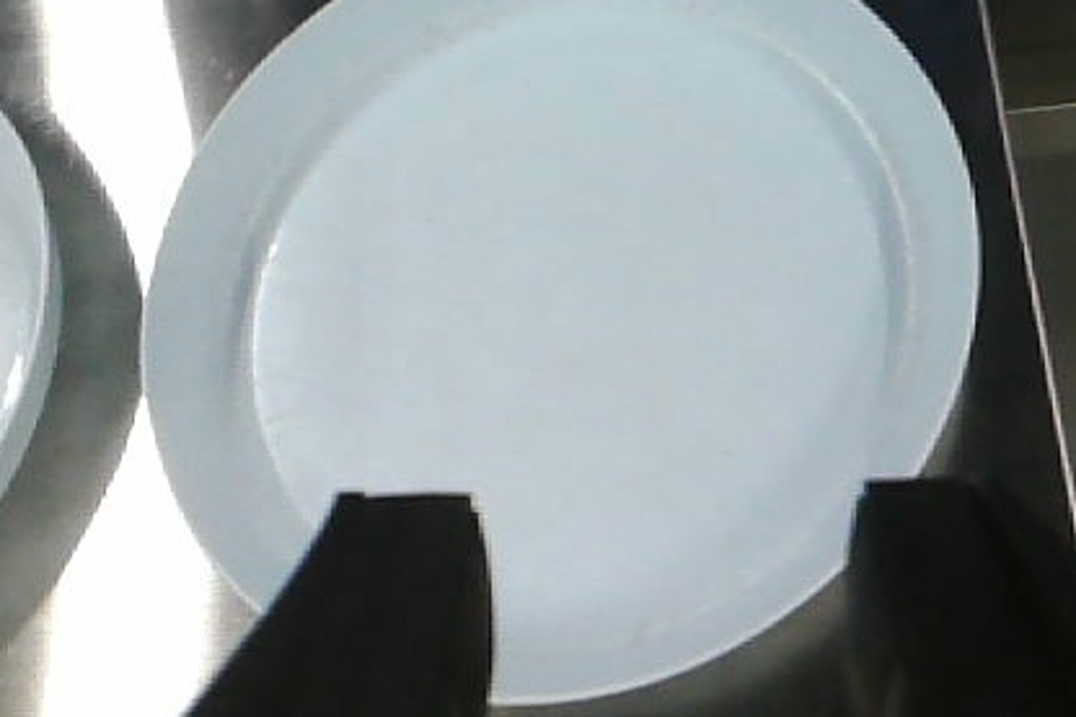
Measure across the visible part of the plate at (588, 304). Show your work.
Actual size ≈ 18.0 cm
Edges: (201, 152), (933, 441)
Size in the image = √((933 − 201)² + (441 − 152)²) = 787 px
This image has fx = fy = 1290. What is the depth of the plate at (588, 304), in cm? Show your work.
Depth = focal length × actual size / size in the image = 1290 × 18.0 / 787 = 29.5 cm
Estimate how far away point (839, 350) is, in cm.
27.1
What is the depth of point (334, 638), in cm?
8.6
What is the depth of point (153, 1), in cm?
35.9
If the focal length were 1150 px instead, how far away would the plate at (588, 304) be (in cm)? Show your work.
Depth = focal length × actual size / size in the image = 1150 × 18.0 / 787 = 26.3 cm
